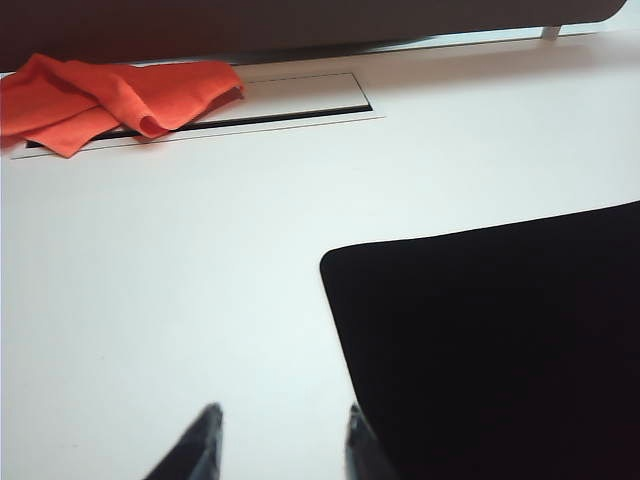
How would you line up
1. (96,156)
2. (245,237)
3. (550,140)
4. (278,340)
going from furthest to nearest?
(550,140)
(96,156)
(245,237)
(278,340)

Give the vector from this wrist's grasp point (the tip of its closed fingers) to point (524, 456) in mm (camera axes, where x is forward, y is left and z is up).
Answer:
(175, -125, -89)

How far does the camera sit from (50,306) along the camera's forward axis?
1.119 ft

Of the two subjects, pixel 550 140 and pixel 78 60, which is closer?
pixel 550 140

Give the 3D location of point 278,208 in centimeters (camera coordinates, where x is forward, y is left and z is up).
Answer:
(41.9, 4.6, 3.0)

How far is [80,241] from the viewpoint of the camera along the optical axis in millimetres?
386

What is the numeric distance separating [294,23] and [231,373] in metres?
0.446

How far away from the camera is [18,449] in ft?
0.887

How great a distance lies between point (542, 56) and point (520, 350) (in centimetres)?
49.5

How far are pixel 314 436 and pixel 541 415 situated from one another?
14.3cm

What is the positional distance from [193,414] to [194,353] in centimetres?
4.3

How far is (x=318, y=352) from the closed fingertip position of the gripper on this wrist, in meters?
0.227

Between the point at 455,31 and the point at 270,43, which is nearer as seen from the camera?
the point at 270,43

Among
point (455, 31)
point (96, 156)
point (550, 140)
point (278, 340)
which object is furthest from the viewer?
point (455, 31)

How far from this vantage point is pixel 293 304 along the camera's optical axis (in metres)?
0.345

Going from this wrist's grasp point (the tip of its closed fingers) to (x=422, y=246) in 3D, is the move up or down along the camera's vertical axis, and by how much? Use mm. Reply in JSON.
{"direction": "up", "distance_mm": 33}

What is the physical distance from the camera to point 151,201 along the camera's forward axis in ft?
1.383

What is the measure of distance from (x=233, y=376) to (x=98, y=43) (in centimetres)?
44.8

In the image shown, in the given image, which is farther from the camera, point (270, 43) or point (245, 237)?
point (270, 43)

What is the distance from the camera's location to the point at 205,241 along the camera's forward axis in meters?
0.388

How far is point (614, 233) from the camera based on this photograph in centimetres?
39.8

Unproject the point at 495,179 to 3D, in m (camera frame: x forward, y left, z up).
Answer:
(0.452, -0.166, 0.061)

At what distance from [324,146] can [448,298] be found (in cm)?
22.4

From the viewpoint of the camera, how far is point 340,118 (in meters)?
0.525

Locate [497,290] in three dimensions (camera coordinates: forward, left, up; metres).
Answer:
(0.353, -0.131, -0.038)

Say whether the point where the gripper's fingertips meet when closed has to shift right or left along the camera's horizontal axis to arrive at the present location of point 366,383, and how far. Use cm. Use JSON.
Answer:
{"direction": "right", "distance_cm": 3.4}

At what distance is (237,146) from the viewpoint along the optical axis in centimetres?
48.4
